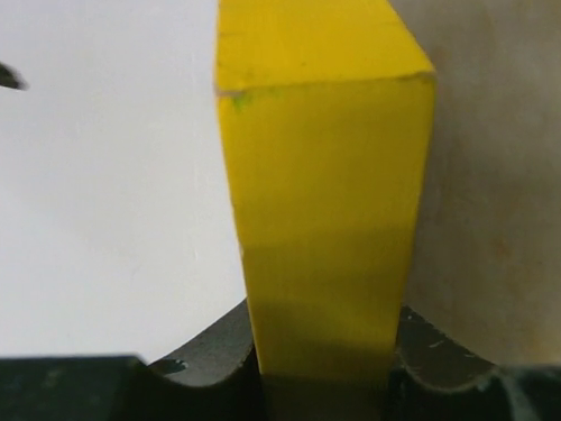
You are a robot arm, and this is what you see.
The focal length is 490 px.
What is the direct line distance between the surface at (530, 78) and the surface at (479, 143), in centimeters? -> 4.1cm
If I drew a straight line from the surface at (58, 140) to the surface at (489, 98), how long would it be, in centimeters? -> 58.2cm
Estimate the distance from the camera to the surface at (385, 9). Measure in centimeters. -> 6.5cm
